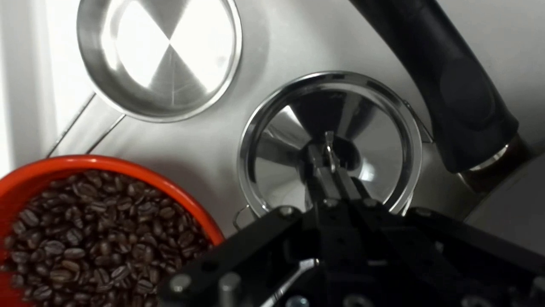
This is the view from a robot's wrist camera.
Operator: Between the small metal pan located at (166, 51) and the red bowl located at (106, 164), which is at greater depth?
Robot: small metal pan
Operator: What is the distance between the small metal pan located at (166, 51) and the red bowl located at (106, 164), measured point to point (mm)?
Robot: 86
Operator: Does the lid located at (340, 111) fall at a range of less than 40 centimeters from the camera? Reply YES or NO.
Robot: YES.
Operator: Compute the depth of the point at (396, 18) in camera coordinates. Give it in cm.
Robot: 13.4
